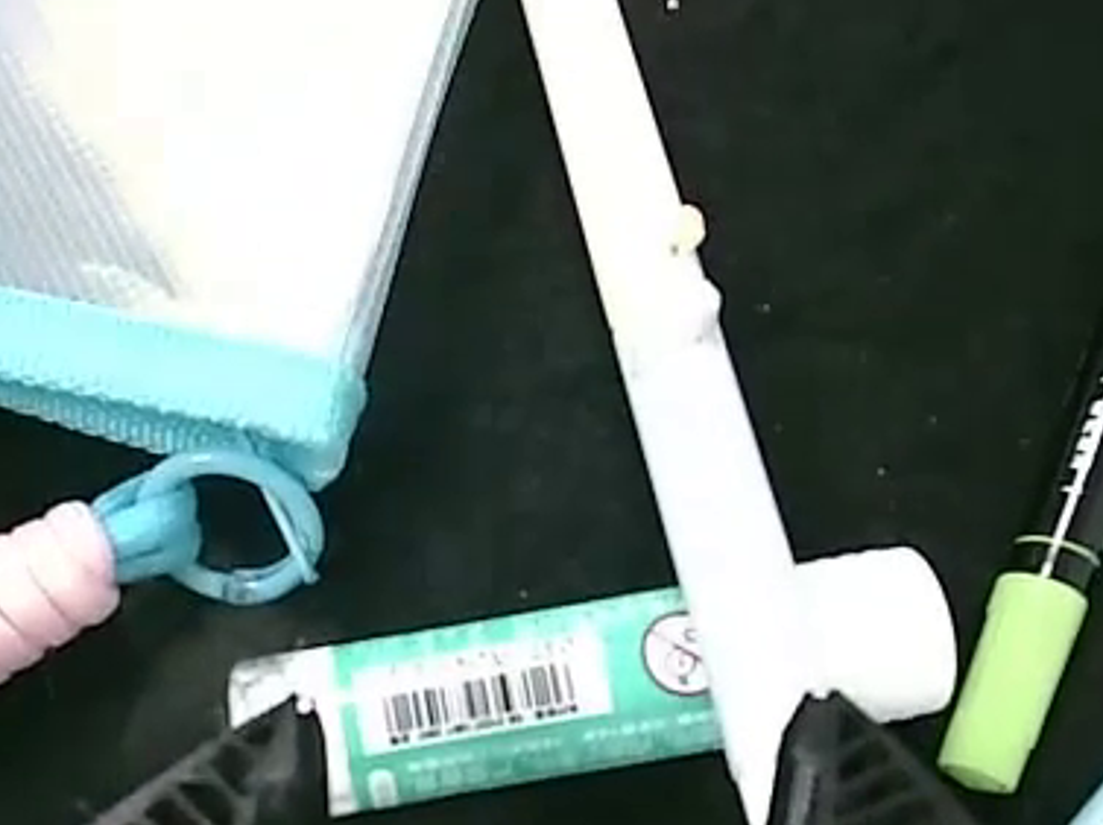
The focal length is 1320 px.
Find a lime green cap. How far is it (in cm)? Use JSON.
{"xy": [1034, 621], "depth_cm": 14.9}
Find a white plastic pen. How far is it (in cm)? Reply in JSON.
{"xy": [715, 495], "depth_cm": 14.2}
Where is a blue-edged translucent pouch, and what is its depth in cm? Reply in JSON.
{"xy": [65, 153], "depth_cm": 17.8}
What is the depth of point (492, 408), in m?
0.168
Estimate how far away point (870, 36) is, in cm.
17.7
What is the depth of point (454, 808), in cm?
15.7
